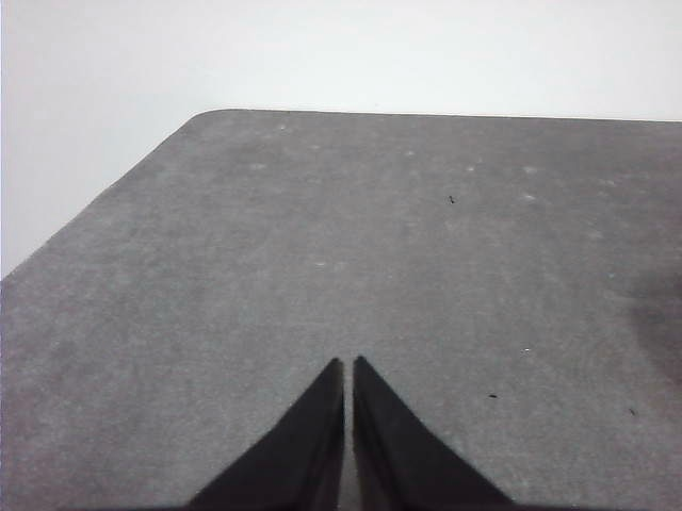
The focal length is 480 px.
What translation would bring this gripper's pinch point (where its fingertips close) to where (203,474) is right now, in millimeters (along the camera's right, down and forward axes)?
(-68, 71, 101)

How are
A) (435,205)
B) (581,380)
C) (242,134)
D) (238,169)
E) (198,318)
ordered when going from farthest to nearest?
(242,134), (238,169), (435,205), (198,318), (581,380)

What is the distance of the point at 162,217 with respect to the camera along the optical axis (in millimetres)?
432

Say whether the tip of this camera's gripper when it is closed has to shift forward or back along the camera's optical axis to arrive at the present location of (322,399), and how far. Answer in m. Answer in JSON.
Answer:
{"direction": "back", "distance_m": 0.025}

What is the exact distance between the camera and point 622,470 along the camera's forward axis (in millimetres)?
228

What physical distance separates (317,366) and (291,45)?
517 millimetres

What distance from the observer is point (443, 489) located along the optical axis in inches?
2.73

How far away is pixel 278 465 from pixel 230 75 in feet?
2.25

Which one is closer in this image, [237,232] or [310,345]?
[310,345]

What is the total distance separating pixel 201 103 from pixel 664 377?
647mm

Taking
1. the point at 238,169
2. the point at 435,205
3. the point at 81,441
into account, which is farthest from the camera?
the point at 238,169

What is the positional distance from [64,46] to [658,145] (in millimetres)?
791

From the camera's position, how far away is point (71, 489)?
0.22 m

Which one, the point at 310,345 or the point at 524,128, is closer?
the point at 310,345

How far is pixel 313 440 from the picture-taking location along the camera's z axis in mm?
83

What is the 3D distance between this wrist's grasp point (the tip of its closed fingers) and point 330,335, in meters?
0.18

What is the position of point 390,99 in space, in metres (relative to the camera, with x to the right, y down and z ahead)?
(0.059, -0.223, 0.689)

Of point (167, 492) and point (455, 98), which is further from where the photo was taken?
point (455, 98)

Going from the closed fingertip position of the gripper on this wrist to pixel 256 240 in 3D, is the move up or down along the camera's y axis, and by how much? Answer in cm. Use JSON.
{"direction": "up", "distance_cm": 4.3}

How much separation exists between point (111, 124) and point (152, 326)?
52.9cm

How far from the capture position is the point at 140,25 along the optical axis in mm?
649

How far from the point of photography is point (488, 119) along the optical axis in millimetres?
684

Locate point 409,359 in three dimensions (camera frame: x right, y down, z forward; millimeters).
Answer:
(36, 61, 287)

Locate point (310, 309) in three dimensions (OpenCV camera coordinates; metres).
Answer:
(-0.026, 0.036, 0.326)

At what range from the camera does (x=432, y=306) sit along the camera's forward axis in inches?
13.00

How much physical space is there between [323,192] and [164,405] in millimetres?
274

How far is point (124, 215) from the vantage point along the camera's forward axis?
43.3cm
